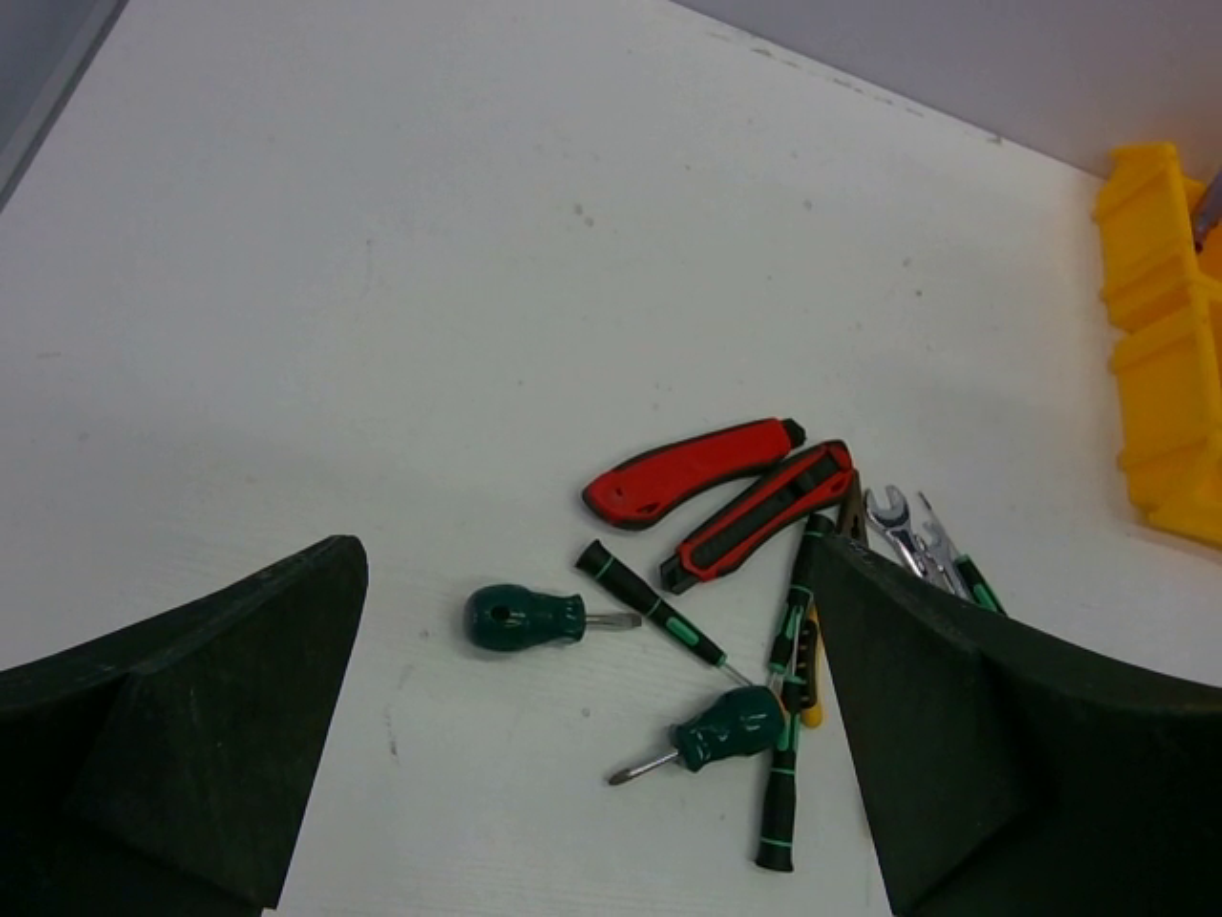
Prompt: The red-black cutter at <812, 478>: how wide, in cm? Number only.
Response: 3.0

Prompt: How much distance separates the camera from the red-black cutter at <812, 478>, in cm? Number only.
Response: 45.4

